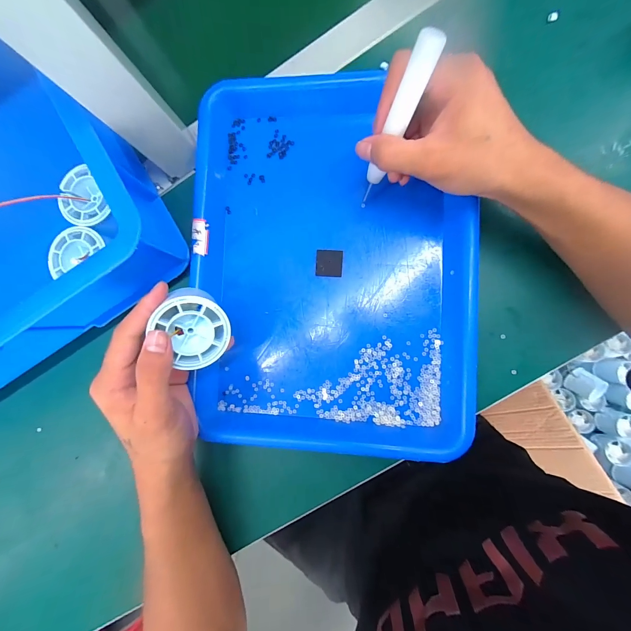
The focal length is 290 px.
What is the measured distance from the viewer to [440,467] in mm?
369

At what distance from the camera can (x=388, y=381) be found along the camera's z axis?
0.270 m

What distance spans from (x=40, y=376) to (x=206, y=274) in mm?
222

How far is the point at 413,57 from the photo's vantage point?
17.1cm

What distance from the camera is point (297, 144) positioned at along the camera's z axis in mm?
290

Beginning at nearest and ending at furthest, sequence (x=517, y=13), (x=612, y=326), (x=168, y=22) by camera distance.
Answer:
1. (x=612, y=326)
2. (x=517, y=13)
3. (x=168, y=22)

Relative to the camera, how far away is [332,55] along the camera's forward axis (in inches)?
11.54

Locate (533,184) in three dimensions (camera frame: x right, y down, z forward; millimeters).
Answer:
(144, -87, 192)

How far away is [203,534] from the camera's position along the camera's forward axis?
24.5 centimetres

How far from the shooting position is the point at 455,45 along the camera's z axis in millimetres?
282

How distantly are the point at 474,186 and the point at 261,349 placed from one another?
223 millimetres

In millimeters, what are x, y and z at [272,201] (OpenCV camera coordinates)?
(-43, -114, 289)

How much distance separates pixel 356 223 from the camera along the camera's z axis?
280 mm

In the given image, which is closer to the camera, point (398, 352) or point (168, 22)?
point (398, 352)

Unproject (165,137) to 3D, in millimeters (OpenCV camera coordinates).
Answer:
(-131, -155, 253)

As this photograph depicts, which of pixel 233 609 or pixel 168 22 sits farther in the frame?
pixel 168 22

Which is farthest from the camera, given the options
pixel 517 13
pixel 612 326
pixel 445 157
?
pixel 517 13

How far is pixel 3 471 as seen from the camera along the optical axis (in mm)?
320

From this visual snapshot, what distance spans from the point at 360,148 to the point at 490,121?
0.083 metres

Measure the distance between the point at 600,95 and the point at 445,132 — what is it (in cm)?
20.8

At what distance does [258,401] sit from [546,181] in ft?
0.941

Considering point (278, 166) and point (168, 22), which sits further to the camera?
point (168, 22)

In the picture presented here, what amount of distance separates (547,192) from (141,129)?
0.998 ft
